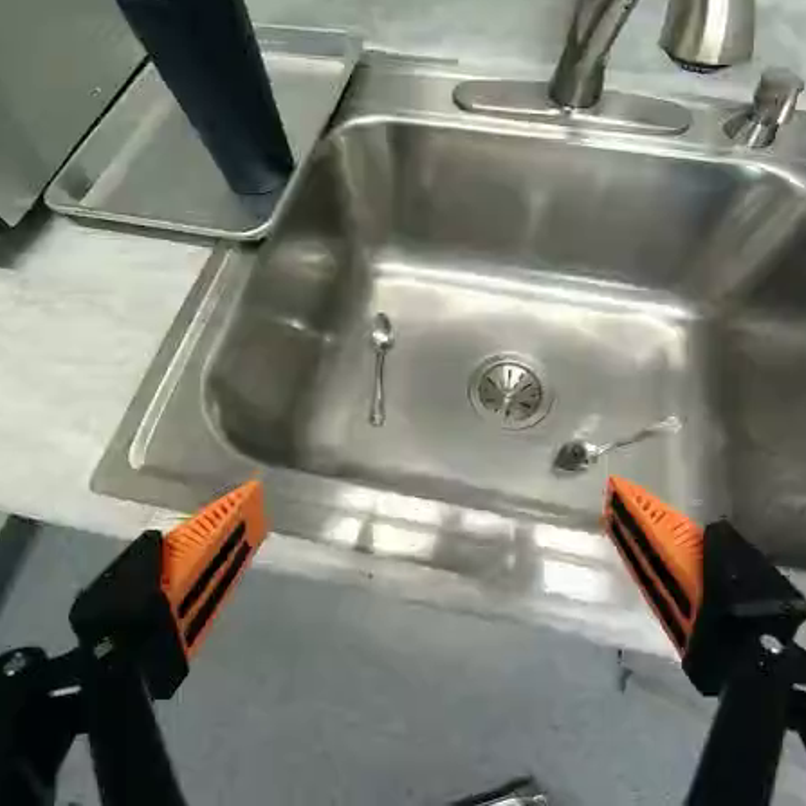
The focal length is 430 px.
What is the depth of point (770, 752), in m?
0.082
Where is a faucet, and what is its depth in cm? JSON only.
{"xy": [604, 22], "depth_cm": 36.6}
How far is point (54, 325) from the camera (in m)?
0.377
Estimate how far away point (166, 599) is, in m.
0.115
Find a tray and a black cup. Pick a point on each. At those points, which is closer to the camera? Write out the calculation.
Tray: at (172, 146), depth ≈ 47.1 cm
Black cup: at (208, 76), depth ≈ 32.8 cm
Comparison: 32.8 < 47.1
Closer: black cup
